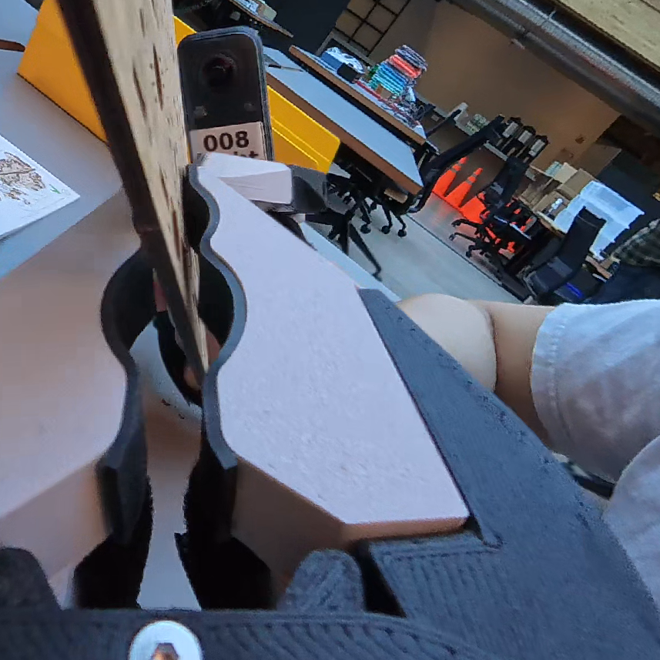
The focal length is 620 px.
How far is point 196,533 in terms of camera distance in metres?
0.26

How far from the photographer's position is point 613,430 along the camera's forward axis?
46.2 cm

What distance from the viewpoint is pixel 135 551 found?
9.07 inches

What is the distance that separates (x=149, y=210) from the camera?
0.261 feet

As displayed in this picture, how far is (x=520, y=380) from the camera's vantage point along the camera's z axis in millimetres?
505

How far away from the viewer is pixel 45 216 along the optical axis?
0.35m

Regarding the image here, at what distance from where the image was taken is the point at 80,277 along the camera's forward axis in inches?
3.60
